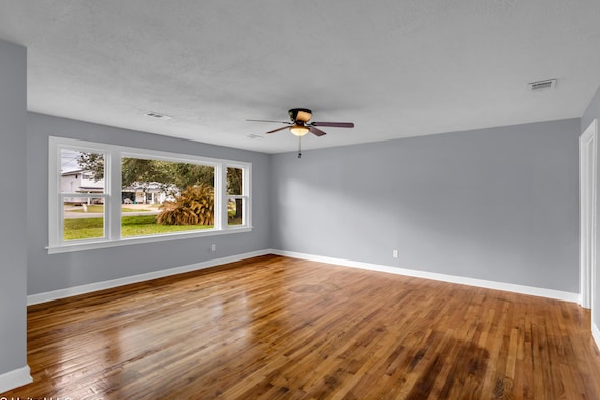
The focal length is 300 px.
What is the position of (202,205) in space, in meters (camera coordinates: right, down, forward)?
(-2.13, 0.13, 6.73)

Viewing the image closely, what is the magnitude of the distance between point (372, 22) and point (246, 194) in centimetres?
552

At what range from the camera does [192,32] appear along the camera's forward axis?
6.81 feet

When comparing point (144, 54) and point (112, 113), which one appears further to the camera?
point (112, 113)

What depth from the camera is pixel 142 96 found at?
11.1 feet

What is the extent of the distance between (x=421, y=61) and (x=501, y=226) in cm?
331

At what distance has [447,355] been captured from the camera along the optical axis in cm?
265

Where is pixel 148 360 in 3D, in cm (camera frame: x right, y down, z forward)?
(-129, 137, 261)

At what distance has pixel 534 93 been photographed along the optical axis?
309cm

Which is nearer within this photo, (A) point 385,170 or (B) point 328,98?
(B) point 328,98

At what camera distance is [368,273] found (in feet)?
18.2

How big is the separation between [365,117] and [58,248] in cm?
451

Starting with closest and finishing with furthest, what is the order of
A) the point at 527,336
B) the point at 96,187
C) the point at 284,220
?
the point at 527,336, the point at 96,187, the point at 284,220

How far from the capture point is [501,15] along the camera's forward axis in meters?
1.80

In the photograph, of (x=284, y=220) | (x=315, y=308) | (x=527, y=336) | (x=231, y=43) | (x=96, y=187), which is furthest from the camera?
(x=284, y=220)

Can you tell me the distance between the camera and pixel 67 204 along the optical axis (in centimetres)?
439

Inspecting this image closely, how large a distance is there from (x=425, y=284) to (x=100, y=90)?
16.6 feet

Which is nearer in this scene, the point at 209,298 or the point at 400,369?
the point at 400,369

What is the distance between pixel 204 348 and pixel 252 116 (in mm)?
2818

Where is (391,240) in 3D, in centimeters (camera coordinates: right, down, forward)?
(171, 76, 559)

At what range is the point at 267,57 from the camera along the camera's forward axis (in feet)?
7.96

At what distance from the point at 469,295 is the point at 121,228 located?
18.0ft

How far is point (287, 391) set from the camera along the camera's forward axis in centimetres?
216
